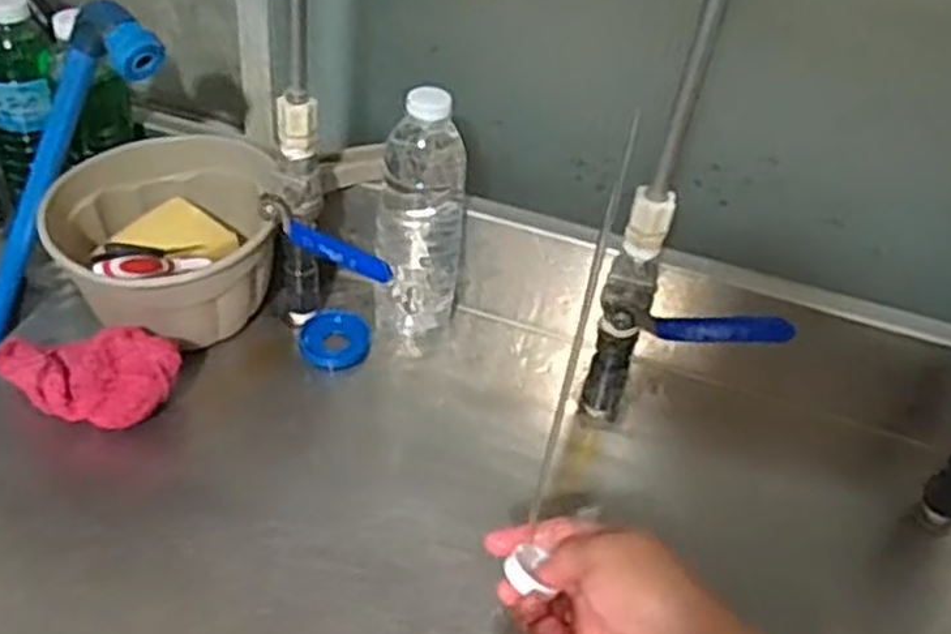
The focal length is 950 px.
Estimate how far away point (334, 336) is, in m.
0.75
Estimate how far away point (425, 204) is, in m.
0.69
